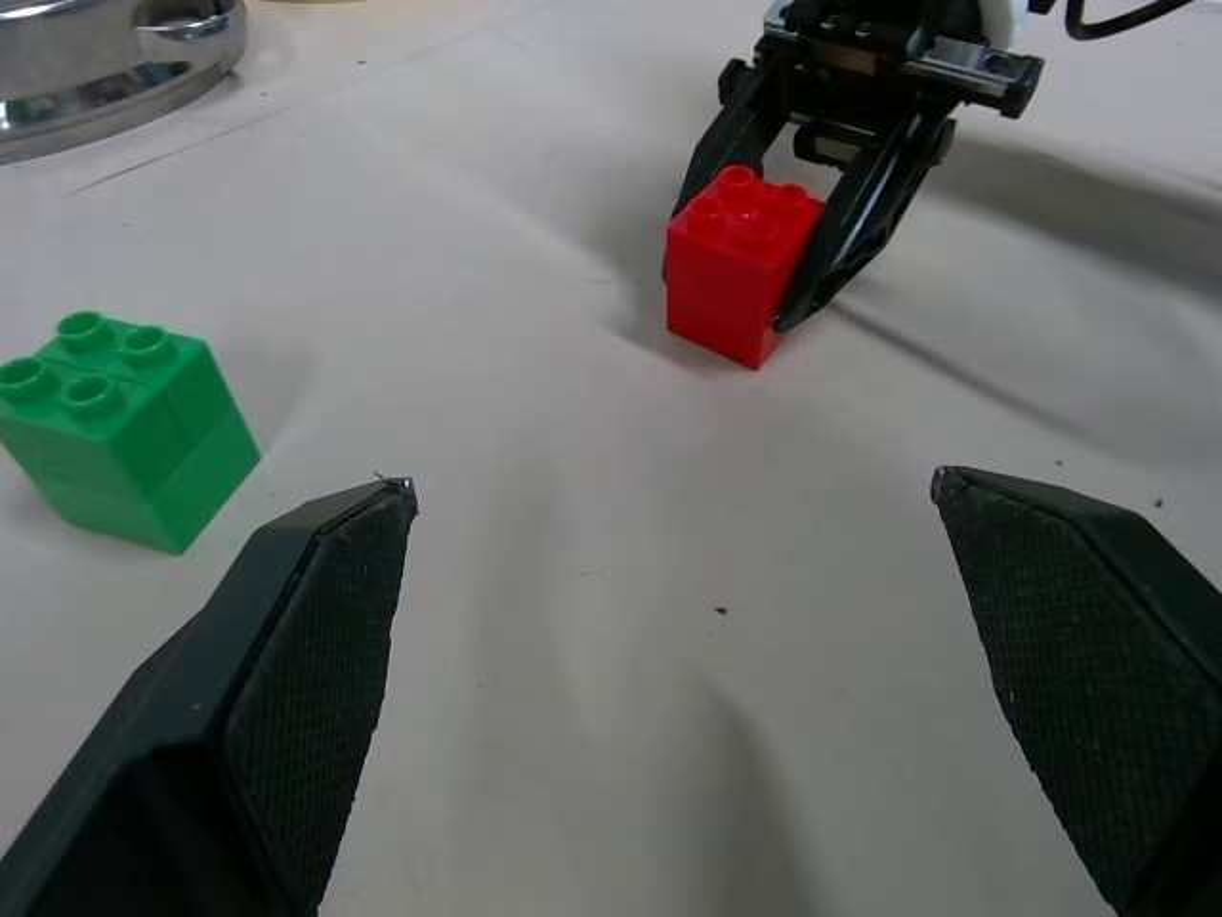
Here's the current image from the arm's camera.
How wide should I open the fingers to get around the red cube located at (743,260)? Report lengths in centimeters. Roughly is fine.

3 centimeters.

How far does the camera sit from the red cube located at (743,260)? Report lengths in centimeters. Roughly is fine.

19 centimeters.

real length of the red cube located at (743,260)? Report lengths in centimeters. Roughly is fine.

5 centimeters.

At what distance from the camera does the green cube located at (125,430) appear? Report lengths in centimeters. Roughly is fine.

15 centimeters.

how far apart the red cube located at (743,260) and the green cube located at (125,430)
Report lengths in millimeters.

143 millimeters.

